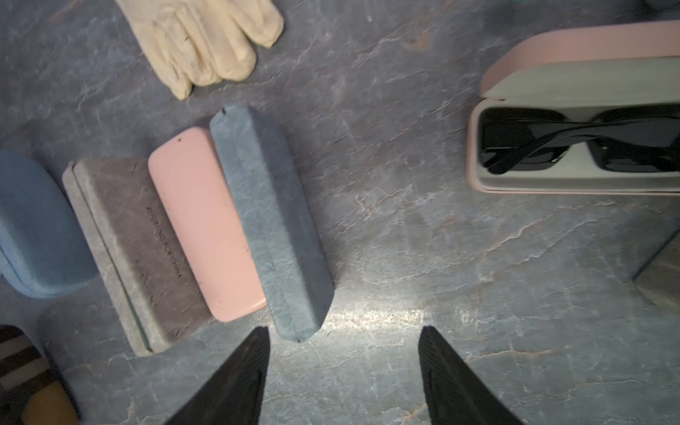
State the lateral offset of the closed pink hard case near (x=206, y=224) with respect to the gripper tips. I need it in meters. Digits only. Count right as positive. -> -0.122
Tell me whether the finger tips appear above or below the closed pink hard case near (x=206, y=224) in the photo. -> below
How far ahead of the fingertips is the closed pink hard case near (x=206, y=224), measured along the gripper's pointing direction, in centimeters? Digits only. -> 12.0
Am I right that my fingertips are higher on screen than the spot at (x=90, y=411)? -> yes
